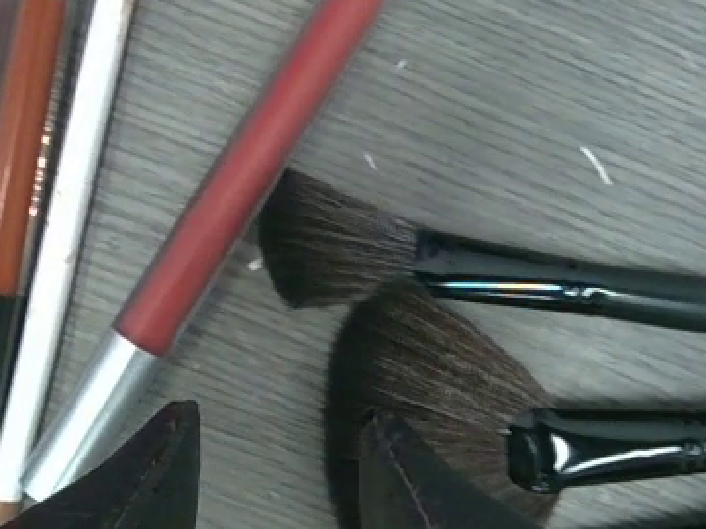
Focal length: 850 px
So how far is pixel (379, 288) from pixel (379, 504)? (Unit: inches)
Just about 2.7 inches.

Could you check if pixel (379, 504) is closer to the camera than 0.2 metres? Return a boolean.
true

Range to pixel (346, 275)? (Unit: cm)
I'd say 18.1 centimetres.

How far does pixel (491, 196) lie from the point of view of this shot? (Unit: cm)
Somewhere near 18.8 centimetres.

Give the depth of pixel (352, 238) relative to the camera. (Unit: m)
The depth is 0.181 metres.

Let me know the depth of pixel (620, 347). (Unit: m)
Close to 0.190 metres.

